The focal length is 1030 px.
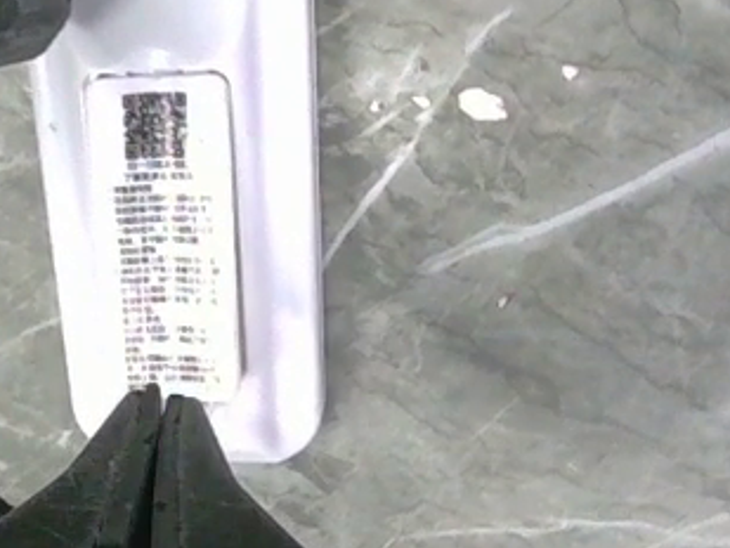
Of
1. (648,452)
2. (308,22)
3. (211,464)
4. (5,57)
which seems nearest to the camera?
(211,464)

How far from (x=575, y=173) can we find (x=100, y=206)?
84 millimetres

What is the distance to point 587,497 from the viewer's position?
0.216 meters

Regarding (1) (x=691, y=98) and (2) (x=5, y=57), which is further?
(1) (x=691, y=98)

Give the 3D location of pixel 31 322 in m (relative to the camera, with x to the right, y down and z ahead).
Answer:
(-0.069, 0.010, 0.206)

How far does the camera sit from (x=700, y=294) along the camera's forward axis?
0.198m

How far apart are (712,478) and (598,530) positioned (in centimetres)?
2.4

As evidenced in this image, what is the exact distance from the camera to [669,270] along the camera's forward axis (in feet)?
0.645

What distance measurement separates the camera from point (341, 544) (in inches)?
8.79

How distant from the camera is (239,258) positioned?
0.176 metres

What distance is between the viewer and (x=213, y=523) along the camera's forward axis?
9.1 cm

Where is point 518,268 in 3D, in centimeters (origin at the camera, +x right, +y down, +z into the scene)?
(2.7, -0.1, 19.7)

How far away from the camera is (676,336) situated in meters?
0.201

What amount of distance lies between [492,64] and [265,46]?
0.041 meters

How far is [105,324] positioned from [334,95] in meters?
0.059

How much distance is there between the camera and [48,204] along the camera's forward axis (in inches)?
7.06

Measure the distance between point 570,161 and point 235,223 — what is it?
0.061 meters

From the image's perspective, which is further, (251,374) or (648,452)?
(648,452)

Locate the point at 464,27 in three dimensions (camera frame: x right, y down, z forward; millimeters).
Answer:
(16, -42, 181)

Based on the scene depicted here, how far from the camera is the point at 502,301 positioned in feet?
0.656

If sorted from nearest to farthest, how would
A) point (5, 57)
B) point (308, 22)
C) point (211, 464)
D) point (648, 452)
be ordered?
point (211, 464), point (5, 57), point (308, 22), point (648, 452)
